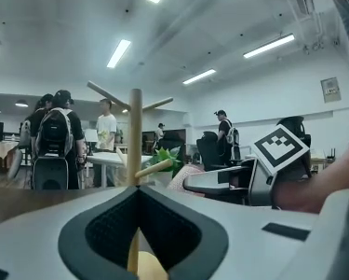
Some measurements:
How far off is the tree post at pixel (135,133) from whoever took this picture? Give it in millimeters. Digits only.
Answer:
188
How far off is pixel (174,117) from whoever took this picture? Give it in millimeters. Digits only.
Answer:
5987
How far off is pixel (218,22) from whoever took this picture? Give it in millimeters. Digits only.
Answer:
2571
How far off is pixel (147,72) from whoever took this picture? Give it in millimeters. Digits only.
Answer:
4639
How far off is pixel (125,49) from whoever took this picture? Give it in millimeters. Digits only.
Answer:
2285
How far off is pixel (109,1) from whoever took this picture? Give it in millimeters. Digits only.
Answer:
1719
